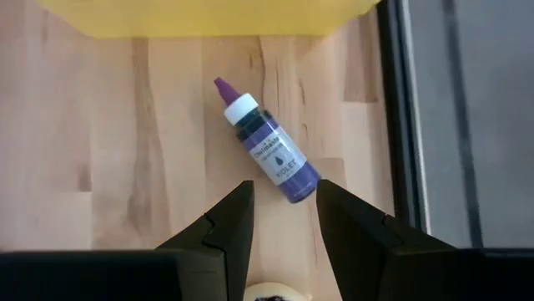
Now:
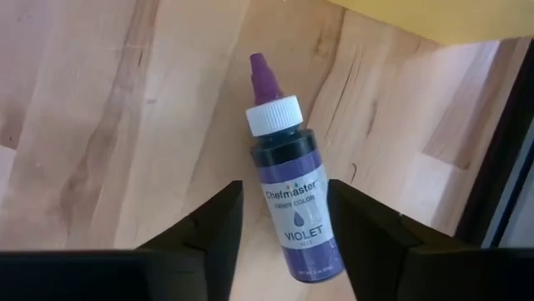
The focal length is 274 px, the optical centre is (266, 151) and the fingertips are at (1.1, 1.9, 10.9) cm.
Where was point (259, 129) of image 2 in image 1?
[234, 119]
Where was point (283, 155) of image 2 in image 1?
[254, 126]
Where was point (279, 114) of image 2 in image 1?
[242, 105]
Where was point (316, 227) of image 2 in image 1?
[291, 161]
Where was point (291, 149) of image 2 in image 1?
[257, 121]
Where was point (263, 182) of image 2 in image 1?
[249, 149]
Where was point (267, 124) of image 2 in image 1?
[238, 113]
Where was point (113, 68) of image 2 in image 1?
[134, 122]
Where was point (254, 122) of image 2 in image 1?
[230, 117]
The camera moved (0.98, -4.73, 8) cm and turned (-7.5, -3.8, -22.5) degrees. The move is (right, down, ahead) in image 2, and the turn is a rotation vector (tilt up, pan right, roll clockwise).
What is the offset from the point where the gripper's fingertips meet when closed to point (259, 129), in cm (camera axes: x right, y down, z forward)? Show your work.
In image 1: (234, 119)
Lens distortion: small
Without the rotation = (234, 119) rotated by (7.5, 3.8, 22.5) degrees = (273, 76)
Shift in y = 76 - 129 = -53 px
Pixels from centre = 76 - 151 = -75 px
Depth = (focal length * move down - pixels from centre * move ahead) / shift = (274 * (-4.73) - (-75) * 8) / (-53) = (-1296.02 - (-600)) / (-53) = -696.02 / (-53) = 13.1 cm
Right of the camera = (x - centre x) * depth / focal length = (259 - 266) * 13.1 / 274 = -0.3 cm
Down from the camera = (y - centre y) * depth / focal length = (129 - 151) * 13.1 / 274 = -1.1 cm
From the fingertips = (right, down, depth) - fingertips = (-0.3, -1.1, 13.1) - (1.1, 1.9, 10.9) = (-1.4, -3.0, 2.2) cm
Between the fingers? no
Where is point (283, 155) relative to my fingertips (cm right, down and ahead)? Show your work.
In image 1: (254, 126)
Lens distortion: small
Without the rotation = (254, 126) rotated by (7.5, 3.8, 22.5) degrees = (289, 91)
Shift in y = 91 - 155 = -64 px
Pixels from centre = 91 - 151 = -60 px
Depth = (focal length * move down - pixels from centre * move ahead) / shift = (274 * (-4.73) - (-60) * 8) / (-64) = (-1296.02 - (-480)) / (-64) = -816.02 / (-64) = 12.8 cm
Right of the camera = (x - centre x) * depth / focal length = (283 - 266) * 12.8 / 274 = 0.8 cm
Down from the camera = (y - centre y) * depth / focal length = (155 - 151) * 12.8 / 274 = 0.2 cm
From the fingertips = (right, down, depth) - fingertips = (0.8, 0.2, 12.8) - (1.1, 1.9, 10.9) = (-0.3, -1.7, 1.9) cm
Between the fingers? no
